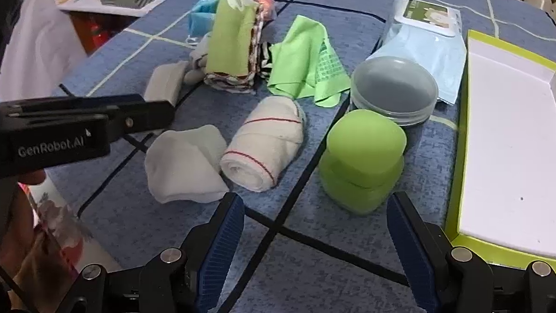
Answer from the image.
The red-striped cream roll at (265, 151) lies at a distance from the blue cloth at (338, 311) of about 12.1 cm.
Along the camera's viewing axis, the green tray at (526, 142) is 24.2 cm out.
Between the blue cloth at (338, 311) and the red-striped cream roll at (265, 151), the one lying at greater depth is the red-striped cream roll.
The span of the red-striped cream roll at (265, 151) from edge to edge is 4.7 cm.
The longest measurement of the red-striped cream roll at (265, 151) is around 8.0 cm.
